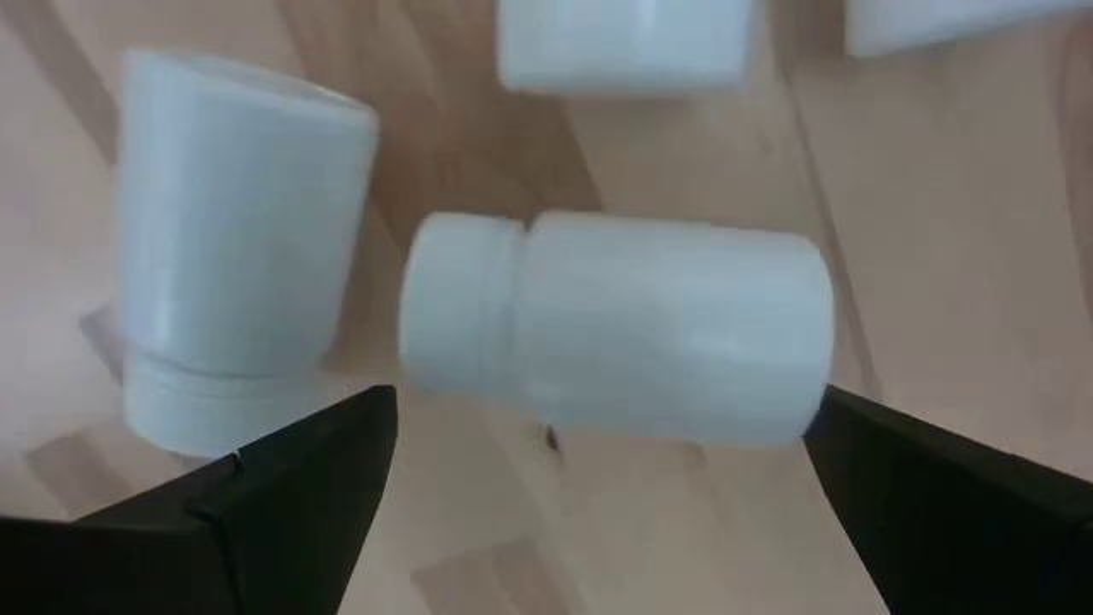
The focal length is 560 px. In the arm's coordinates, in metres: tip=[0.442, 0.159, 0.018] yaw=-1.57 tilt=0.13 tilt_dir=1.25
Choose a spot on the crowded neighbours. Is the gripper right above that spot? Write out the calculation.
Crowded neighbours: pixel (231, 257)
Going straight down, the gripper lands at: (603, 404)
Gap right in the picture ≈ -0.063 m
Gap up in the picture ≈ 0.031 m
Picture right, in the arm's axes = (cos(yaw), sin(yaw)) = (cos(-1.57), sin(-1.57)) = (0.001, -1.000)
Picture up, in the arm's axes = (-sin(yaw), cos(yaw)) = (1.000, 0.001)
Move = gap right × picture right + gap up × picture up = -0.063 × (0.001, -1.000) + 0.031 × (1.000, 0.001) = (0.031, 0.063) m
Goal = tip + move = (0.442, 0.159) + (0.031, 0.063) = (0.473, 0.222) m
Length of the move = √(0.031² + 0.063²) = 0.070 m
Lined up (within 0.02 m)? 0.070 ≥ 0.02, so no
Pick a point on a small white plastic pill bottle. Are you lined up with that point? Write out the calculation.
Small white plastic pill bottle: pixel (624, 335)
Going straight down, the gripper lands at: (603, 404)
Gap right in the picture ≈ 0.003 m
Gap up in the picture ≈ 0.020 m
Picture right, in the arm's axes = (cos(yaw), sin(yaw)) = (cos(-1.57), sin(-1.57)) = (0.001, -1.000)
Picture up, in the arm's axes = (-sin(yaw), cos(yaw)) = (1.000, 0.001)
Move = gap right × picture right + gap up × picture up = 0.003 × (0.001, -1.000) + 0.020 × (1.000, 0.001) = (0.020, -0.003) m
Goal = tip + move = (0.442, 0.159) + (0.020, -0.003) = (0.462, 0.156) m
Length of the move = √(0.020² + (-0.003)²) = 0.02022 m
Lined up (within 0.02 m)? 0.02022 ≥ 0.02, so no
